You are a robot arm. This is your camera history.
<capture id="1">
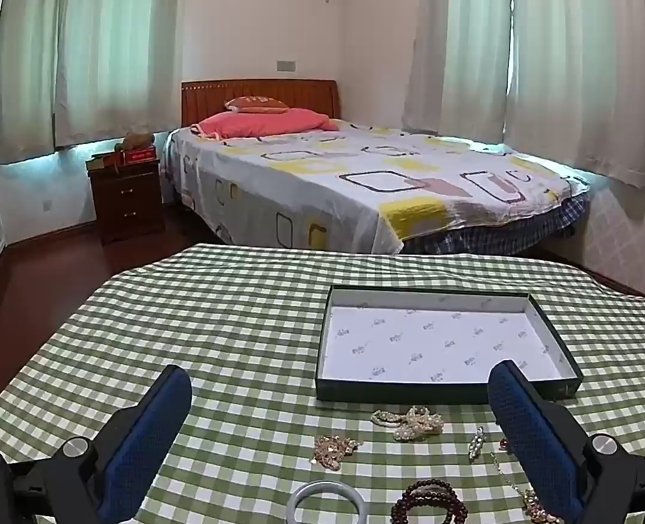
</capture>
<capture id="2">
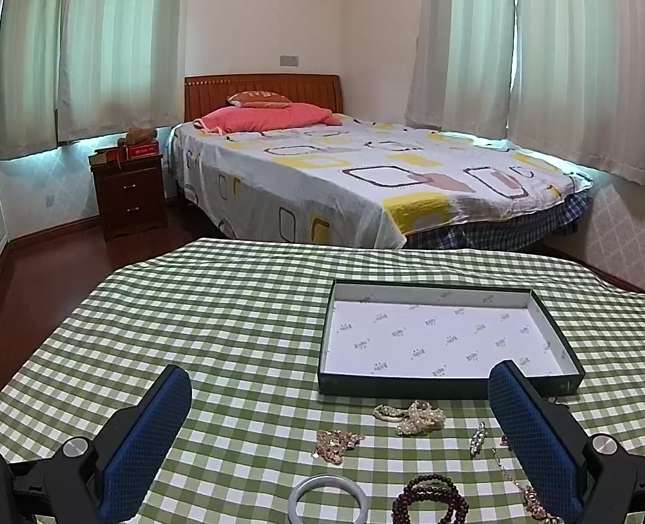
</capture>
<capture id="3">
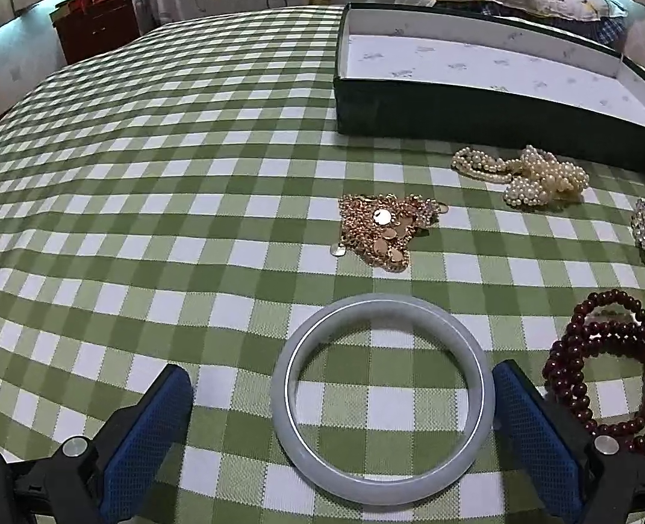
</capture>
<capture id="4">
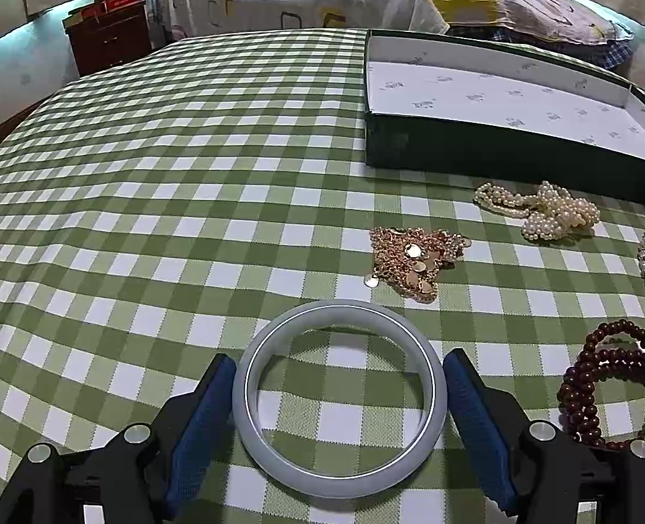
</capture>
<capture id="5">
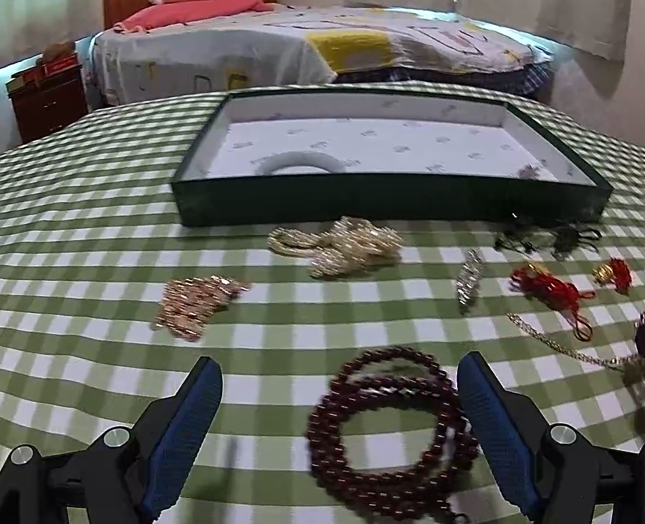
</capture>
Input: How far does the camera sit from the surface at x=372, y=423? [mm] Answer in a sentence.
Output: The distance between the lens and the surface at x=372, y=423 is 138mm.
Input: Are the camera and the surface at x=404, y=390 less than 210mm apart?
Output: Yep.
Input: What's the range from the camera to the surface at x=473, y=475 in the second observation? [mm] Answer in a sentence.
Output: The depth of the surface at x=473, y=475 in the second observation is 295mm.
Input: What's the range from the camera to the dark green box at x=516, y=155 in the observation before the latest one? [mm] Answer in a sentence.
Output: The z-distance from the camera to the dark green box at x=516, y=155 in the observation before the latest one is 189mm.
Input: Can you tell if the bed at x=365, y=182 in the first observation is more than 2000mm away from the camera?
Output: Nope.
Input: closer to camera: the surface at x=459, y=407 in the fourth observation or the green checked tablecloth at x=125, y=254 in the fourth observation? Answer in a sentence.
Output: Comparing the surface at x=459, y=407 in the fourth observation and the green checked tablecloth at x=125, y=254 in the fourth observation, the smaller distance from the camera belongs to the surface at x=459, y=407 in the fourth observation.
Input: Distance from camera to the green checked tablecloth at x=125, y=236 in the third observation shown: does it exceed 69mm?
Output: Yep.
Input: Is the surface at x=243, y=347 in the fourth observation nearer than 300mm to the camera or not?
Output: Yep.
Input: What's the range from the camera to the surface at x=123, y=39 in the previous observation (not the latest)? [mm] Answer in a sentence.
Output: From the lens, the surface at x=123, y=39 in the previous observation (not the latest) is about 1561mm away.
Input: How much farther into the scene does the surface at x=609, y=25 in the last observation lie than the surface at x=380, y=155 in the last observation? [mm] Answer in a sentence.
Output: With the surface at x=380, y=155 in the last observation set to zero depth, the surface at x=609, y=25 in the last observation sits at 658mm.
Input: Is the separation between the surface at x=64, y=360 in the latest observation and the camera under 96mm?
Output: Nope.
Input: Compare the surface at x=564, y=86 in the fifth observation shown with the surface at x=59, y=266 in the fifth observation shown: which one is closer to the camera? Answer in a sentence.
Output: Out of the surface at x=564, y=86 in the fifth observation shown and the surface at x=59, y=266 in the fifth observation shown, closest to the camera is the surface at x=59, y=266 in the fifth observation shown.
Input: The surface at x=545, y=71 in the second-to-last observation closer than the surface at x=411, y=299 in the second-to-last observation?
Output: Nope.
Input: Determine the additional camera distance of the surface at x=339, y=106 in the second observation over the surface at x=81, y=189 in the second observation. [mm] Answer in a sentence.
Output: How much farther the surface at x=339, y=106 in the second observation is than the surface at x=81, y=189 in the second observation from the camera: 933mm.
